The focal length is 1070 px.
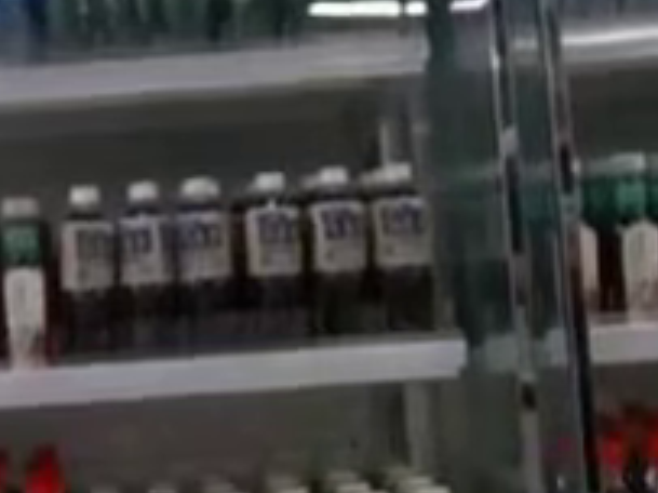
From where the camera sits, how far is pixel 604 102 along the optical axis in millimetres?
1553

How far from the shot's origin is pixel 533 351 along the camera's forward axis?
113.3cm

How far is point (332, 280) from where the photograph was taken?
1.244 meters

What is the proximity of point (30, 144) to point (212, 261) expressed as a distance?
372 mm

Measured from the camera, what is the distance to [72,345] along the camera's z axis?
117.8 cm

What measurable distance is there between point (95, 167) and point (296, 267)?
384 mm

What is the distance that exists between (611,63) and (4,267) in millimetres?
731

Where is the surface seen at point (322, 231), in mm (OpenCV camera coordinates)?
(-13, -15, 1242)

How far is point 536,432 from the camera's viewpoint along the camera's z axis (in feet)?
3.652

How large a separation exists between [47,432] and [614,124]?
0.889m

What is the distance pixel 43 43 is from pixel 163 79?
0.163 m

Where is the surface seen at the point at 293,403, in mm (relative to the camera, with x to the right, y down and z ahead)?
(-53, 215, 1480)

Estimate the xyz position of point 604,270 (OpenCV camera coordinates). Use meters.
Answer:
(0.300, 0.030, 1.306)

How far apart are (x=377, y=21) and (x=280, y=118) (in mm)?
183

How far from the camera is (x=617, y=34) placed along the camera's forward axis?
4.384ft

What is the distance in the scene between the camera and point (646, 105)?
1.595 metres

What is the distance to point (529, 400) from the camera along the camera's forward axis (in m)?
1.121

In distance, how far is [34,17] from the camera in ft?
4.099
